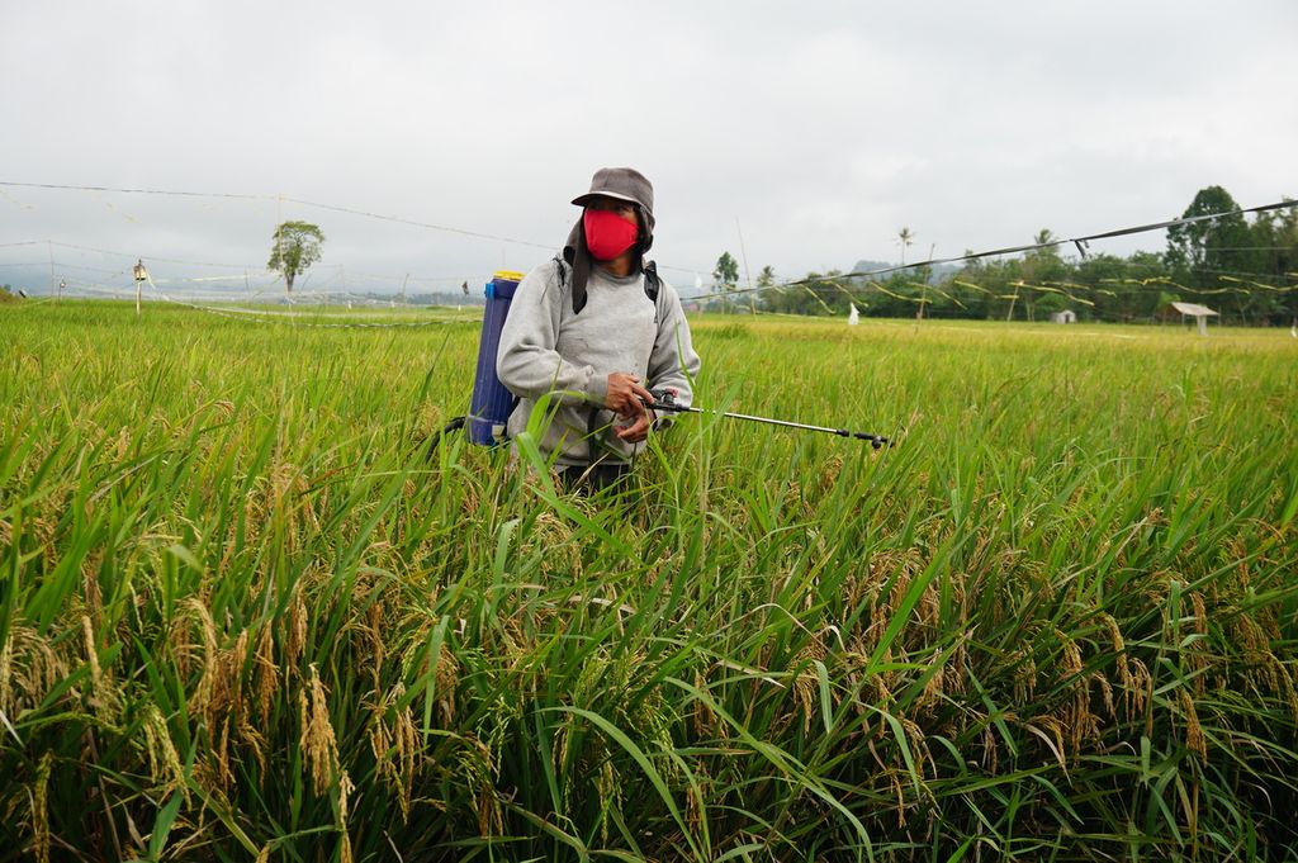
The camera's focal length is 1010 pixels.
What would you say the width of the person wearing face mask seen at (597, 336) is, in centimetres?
48.2 centimetres
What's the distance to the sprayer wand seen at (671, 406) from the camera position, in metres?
2.436 metres
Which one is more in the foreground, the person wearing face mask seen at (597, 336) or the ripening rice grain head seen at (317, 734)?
the ripening rice grain head
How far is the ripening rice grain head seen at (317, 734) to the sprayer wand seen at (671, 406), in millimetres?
1292 millimetres
